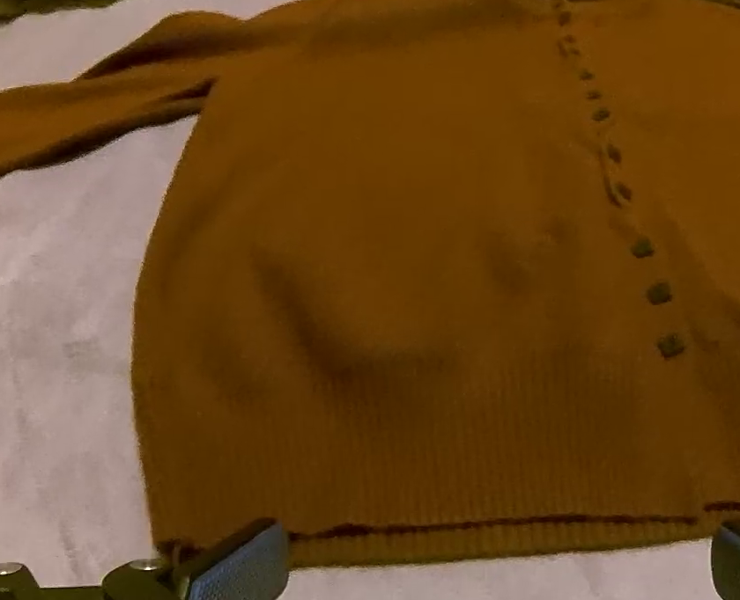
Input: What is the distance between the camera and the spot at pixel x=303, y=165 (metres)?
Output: Looks like 0.348 metres.
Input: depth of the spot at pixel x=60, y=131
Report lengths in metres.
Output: The camera is 0.410 metres from the spot at pixel x=60, y=131.
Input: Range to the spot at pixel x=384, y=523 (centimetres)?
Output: It's about 22.3 centimetres away.
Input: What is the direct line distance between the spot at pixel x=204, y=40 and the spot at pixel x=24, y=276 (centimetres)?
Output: 23.5 centimetres
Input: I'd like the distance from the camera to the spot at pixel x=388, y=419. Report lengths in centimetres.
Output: Estimated at 24.8 centimetres.
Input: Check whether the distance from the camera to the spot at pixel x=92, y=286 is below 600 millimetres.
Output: yes
